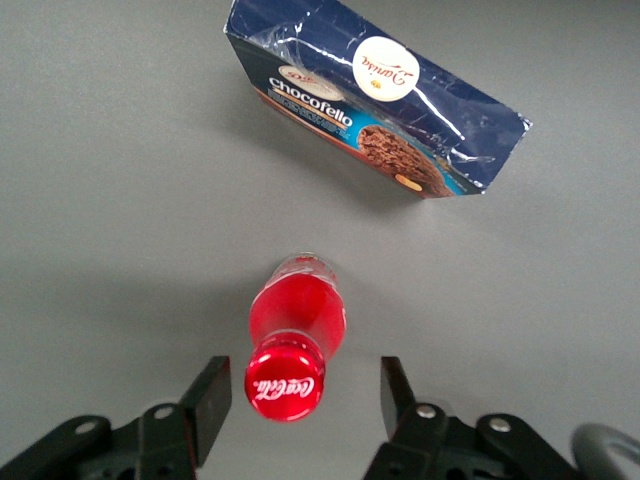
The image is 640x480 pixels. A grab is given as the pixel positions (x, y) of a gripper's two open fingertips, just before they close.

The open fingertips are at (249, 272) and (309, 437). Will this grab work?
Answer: Yes

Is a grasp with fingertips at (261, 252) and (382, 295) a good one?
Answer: No

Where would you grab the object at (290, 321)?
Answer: [[231, 327], [350, 347]]

